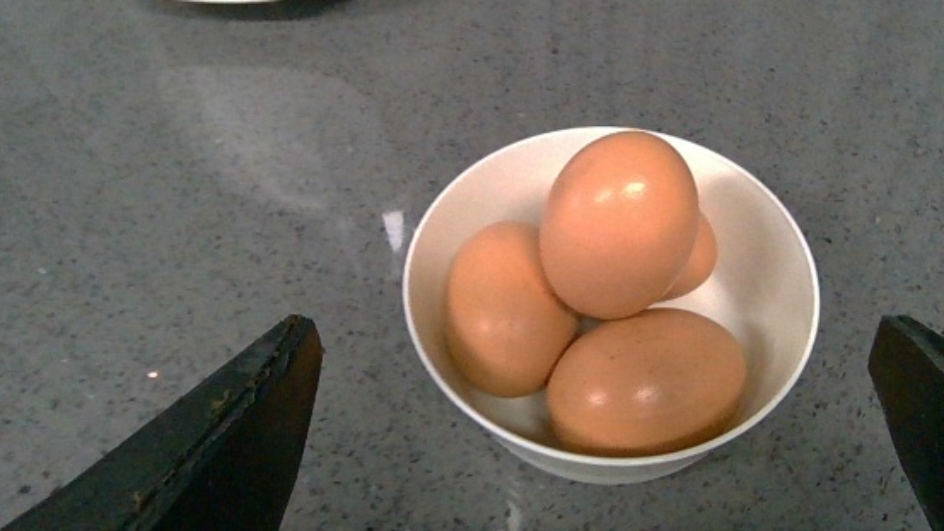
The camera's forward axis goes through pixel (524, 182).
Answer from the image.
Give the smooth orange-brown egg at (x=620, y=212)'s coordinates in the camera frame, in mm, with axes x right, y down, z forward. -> (23, 7, 168)
